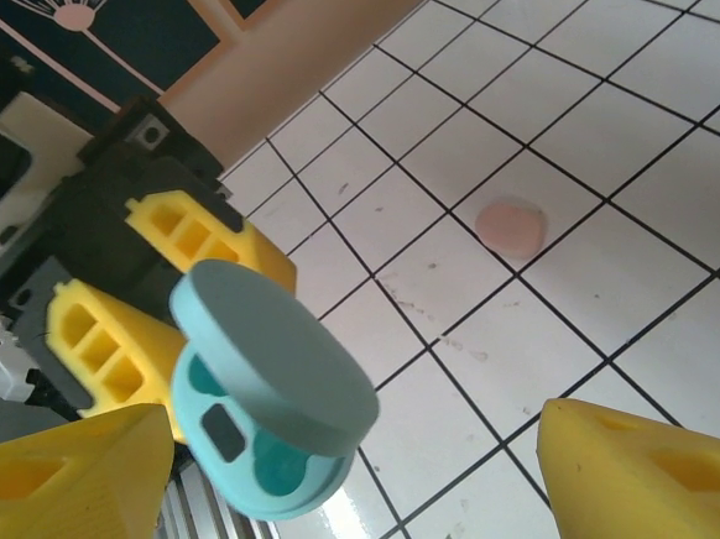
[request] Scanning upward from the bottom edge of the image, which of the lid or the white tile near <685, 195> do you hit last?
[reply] the white tile
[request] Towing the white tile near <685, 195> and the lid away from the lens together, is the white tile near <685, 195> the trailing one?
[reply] no
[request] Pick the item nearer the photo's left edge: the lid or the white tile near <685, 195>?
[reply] the lid
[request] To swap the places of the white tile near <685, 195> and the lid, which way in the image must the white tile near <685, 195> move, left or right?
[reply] left
